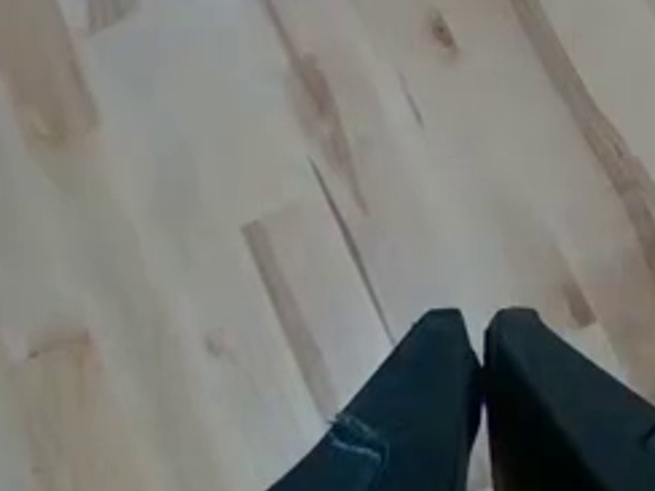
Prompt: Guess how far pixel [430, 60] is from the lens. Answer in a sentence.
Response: I'd estimate 16.3 inches.

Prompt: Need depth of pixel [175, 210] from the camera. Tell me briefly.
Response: Roughly 17.1 inches.

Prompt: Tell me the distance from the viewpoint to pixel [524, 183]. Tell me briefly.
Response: Somewhere near 15.6 inches.

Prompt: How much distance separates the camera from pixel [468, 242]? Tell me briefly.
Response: 15.7 inches or so.

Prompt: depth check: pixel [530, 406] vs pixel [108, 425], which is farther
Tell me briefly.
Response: Pixel [108, 425].

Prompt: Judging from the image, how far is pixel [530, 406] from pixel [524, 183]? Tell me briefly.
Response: About 12.8 inches, straight-line.

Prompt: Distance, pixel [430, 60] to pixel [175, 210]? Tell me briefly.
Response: About 5.7 inches, straight-line.

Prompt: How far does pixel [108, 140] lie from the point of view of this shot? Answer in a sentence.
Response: The depth is 17.6 inches.

